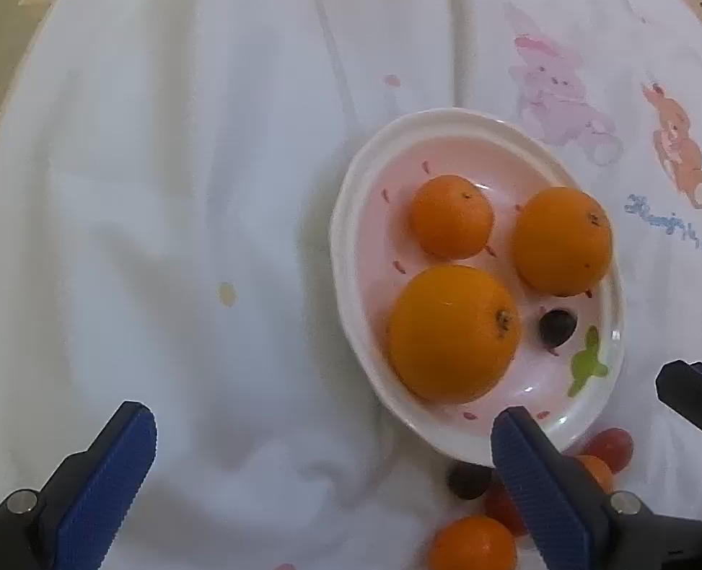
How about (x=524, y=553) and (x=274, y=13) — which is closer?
(x=524, y=553)

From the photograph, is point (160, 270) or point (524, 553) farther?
point (524, 553)

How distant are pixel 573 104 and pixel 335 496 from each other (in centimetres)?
33.4

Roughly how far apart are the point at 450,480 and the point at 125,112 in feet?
0.792

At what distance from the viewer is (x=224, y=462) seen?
0.552 feet

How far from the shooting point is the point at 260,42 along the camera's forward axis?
8.73 inches

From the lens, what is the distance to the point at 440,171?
248 millimetres

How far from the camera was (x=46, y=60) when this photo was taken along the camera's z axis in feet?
0.639

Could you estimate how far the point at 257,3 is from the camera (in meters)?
0.225

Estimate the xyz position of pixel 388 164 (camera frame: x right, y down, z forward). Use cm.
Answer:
(2.0, -6.2, 22.5)

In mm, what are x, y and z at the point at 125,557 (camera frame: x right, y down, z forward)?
(-91, 113, 141)

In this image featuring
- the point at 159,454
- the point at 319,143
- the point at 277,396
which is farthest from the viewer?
the point at 319,143

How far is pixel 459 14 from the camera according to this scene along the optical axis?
296 millimetres

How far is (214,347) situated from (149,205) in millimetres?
67

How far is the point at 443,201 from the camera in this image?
0.713 feet

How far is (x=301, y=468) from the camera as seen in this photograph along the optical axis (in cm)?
18.1

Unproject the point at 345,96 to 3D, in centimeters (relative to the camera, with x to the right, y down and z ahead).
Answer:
(-0.2, -11.0, 24.3)

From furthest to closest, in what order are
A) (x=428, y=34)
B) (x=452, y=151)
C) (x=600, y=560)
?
(x=428, y=34), (x=452, y=151), (x=600, y=560)

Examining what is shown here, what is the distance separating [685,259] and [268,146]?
343 millimetres

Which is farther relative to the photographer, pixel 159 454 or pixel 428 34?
pixel 428 34

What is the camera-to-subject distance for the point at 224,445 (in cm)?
17.0

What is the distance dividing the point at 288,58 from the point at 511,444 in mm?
229

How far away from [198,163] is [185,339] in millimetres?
76
